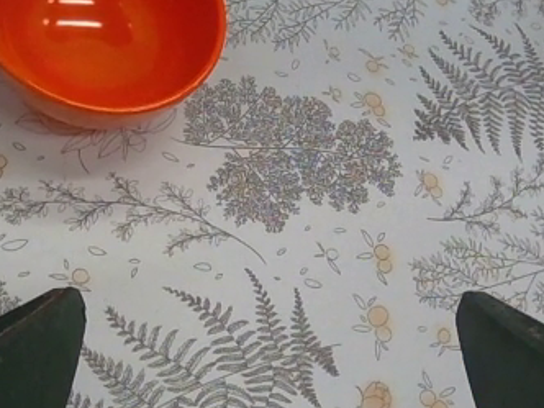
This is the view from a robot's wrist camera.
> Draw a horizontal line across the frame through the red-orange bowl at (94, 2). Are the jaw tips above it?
No.
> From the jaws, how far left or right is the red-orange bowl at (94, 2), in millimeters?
Left by 88 mm.
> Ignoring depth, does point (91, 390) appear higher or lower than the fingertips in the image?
Lower.
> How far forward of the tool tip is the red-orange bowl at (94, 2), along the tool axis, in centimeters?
20.2 cm.
